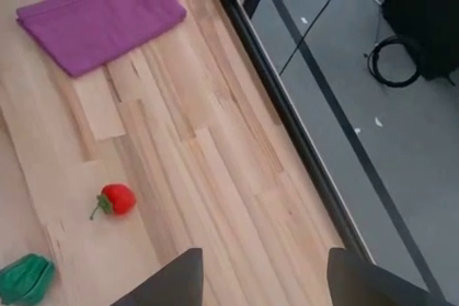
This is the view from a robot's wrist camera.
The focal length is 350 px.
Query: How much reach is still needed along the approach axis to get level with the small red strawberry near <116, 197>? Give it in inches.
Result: 11.9 in or so.
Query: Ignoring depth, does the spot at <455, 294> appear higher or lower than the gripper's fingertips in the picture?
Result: The spot at <455, 294> is lower in the picture.
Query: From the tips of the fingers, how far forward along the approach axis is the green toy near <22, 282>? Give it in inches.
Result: 8.2 in more.
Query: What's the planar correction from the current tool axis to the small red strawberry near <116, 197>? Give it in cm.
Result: It's 15.6 cm left and 9.4 cm down.
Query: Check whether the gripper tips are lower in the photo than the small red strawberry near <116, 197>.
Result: Yes.
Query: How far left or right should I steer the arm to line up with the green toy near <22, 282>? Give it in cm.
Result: It's 22.9 cm left.
